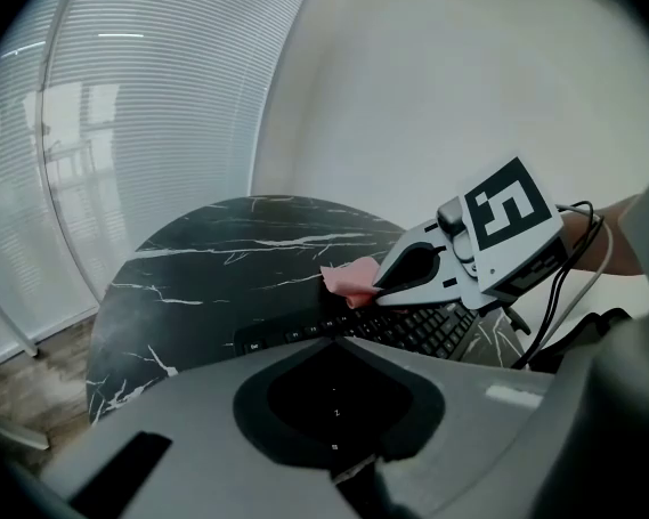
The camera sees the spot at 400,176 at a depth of 752 millimetres.
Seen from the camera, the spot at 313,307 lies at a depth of 184 millimetres.
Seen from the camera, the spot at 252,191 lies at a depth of 1047 millimetres.
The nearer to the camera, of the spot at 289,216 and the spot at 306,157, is the spot at 289,216.
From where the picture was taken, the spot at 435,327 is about 206 millimetres away.
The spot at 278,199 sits 482 millimetres from the camera.
